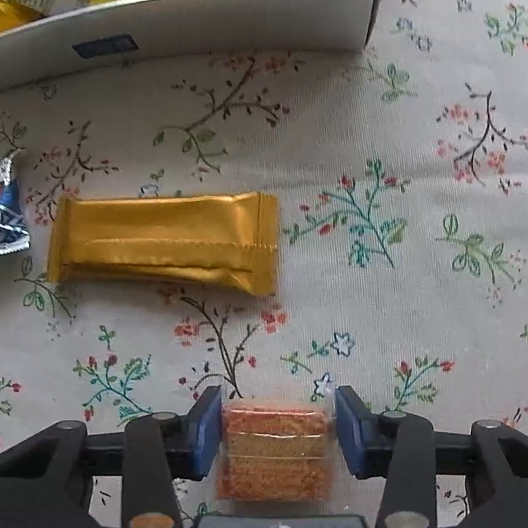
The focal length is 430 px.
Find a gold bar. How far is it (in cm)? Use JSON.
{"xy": [166, 245], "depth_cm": 16.9}
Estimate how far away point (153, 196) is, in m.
0.182
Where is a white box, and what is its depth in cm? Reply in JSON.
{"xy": [143, 42], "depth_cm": 17.3}
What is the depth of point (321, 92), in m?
0.184
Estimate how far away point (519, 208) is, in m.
0.176
